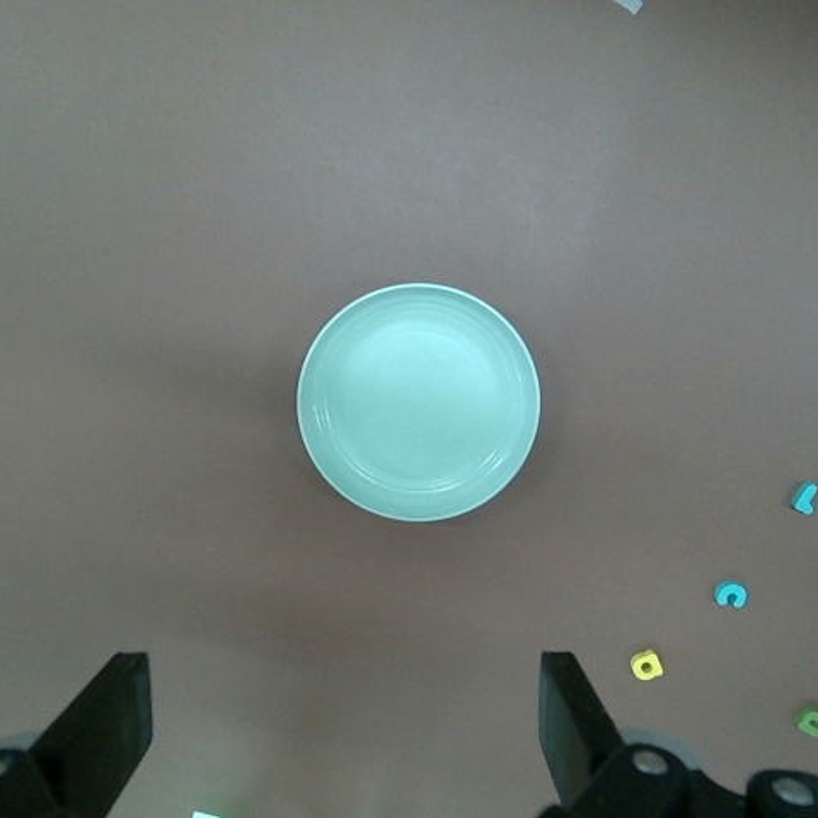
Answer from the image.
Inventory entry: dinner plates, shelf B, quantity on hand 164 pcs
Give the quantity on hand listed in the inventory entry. 164 pcs
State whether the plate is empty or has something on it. The plate is empty.
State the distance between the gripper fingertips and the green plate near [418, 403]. Roughly 39.9 cm.
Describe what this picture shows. A round, pale mint-green plate sits on a plain brownish-grey surface, with a few small colourful pieces to the right and two black gripper fingers at the bottom edge.
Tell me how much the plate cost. Can't tell from the photo.
